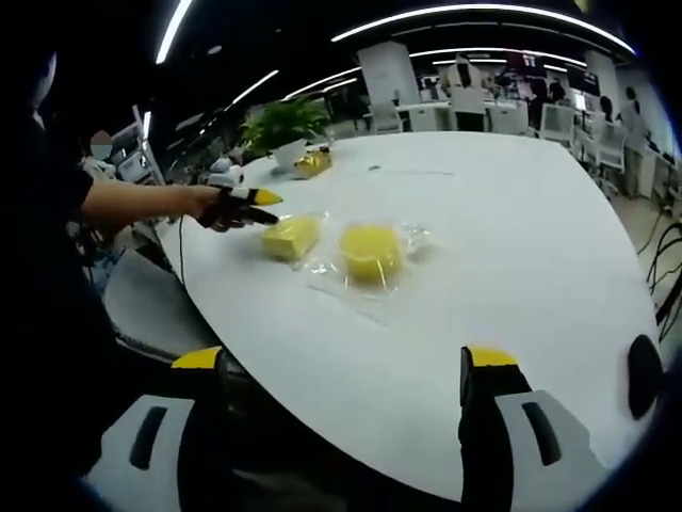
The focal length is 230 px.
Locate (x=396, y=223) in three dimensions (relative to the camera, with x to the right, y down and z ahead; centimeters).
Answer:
(9.5, -5.1, 38.3)

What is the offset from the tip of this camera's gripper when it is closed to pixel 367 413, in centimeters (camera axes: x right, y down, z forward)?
(1.0, 8.6, 3.3)

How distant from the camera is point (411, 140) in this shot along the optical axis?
0.874 m

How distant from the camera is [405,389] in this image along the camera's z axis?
6.63 inches

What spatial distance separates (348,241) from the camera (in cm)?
30.7

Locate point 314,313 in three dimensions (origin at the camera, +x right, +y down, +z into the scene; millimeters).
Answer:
(-35, 76, 276)

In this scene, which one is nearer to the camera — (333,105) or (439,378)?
(439,378)

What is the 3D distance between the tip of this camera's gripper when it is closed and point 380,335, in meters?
0.105

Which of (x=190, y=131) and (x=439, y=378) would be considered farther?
(x=190, y=131)

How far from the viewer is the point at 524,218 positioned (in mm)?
287

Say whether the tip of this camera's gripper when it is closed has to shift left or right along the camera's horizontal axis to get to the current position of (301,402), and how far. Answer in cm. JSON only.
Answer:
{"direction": "left", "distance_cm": 5.2}

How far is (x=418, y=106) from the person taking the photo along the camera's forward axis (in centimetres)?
256.2

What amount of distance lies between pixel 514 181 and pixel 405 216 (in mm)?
294

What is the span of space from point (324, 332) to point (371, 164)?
1.990 ft

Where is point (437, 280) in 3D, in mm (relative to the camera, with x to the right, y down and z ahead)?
(117, 34, 259)

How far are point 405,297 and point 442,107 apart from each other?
10.849 feet

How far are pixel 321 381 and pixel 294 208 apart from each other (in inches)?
18.17

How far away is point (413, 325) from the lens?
220 mm

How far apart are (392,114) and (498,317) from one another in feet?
11.361

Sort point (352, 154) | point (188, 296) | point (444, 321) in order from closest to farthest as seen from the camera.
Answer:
1. point (444, 321)
2. point (188, 296)
3. point (352, 154)

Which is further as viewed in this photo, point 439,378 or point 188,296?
point 188,296

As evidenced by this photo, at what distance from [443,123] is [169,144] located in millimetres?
5624

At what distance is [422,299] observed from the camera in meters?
0.244

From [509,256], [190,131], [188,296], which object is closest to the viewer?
[509,256]

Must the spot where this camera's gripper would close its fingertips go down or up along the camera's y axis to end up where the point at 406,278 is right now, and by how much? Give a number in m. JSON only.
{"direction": "up", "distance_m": 0.022}

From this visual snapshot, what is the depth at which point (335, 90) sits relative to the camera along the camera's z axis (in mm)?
4430

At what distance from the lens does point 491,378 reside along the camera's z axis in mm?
66
